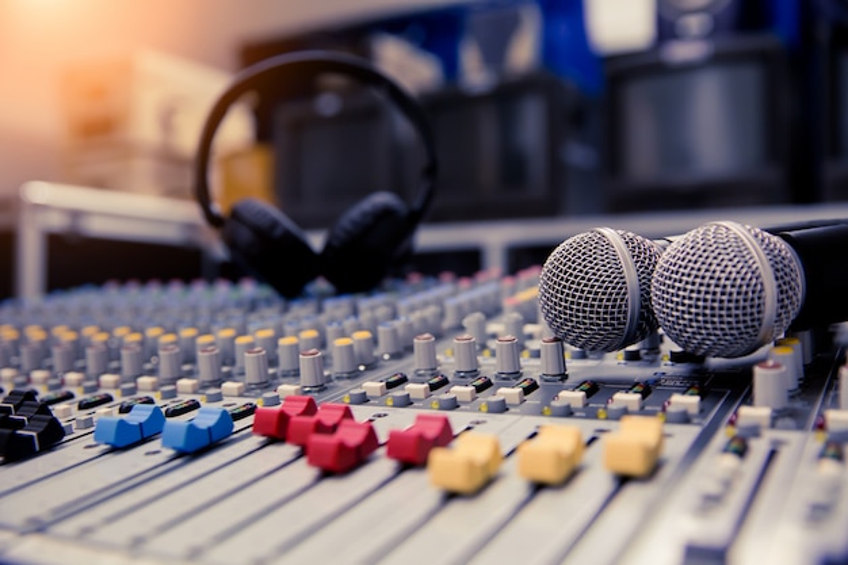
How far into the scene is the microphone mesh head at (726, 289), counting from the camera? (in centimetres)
44.9

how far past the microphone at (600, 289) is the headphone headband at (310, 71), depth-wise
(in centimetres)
29.6

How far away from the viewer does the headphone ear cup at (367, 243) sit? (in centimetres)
71.4

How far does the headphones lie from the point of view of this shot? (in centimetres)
71.5

